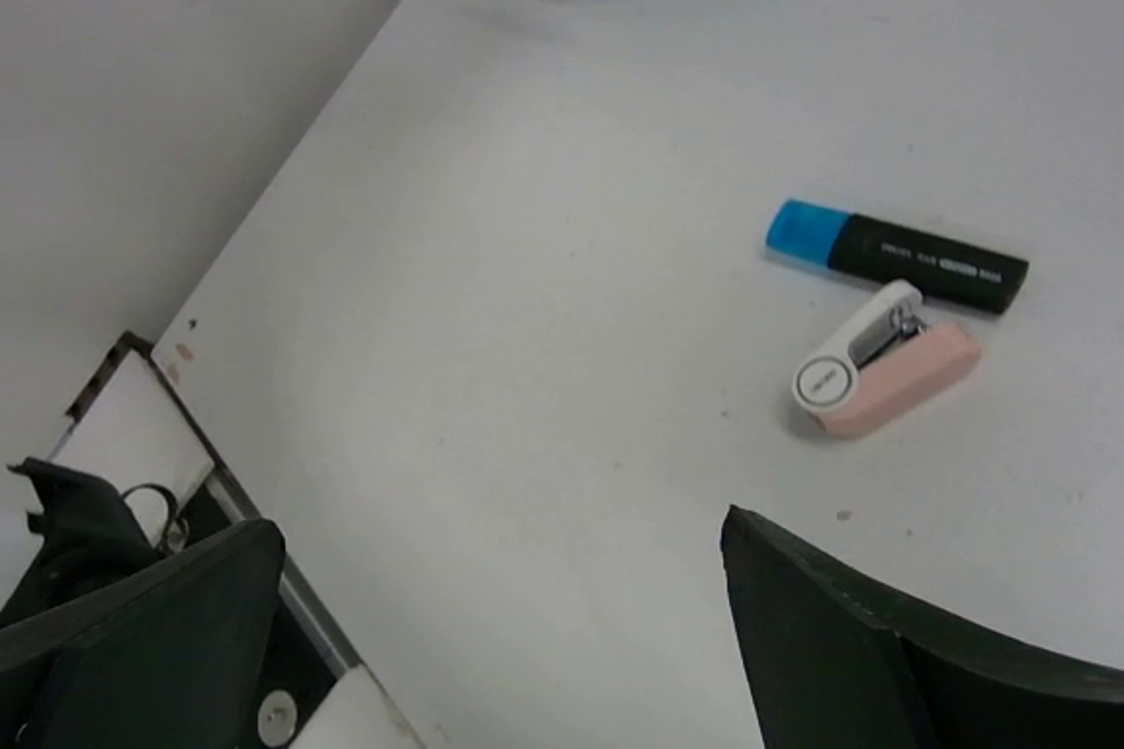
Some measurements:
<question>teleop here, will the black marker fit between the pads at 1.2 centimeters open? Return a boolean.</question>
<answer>false</answer>
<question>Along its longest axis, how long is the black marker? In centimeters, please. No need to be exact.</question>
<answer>11 centimeters end to end.</answer>
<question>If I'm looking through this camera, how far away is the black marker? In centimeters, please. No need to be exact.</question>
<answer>About 31 centimeters from the camera.</answer>
